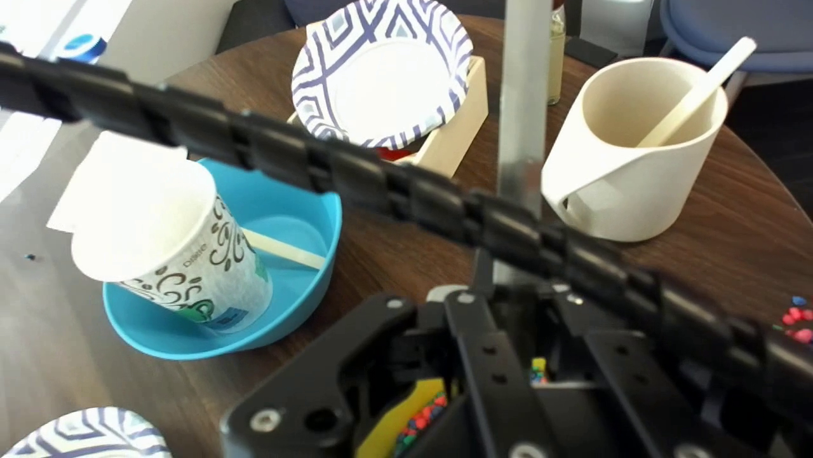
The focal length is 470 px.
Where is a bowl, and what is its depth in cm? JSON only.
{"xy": [379, 86], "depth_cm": 42.3}
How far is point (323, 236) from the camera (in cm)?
38.9
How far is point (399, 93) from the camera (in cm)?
41.8
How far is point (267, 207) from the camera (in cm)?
40.9
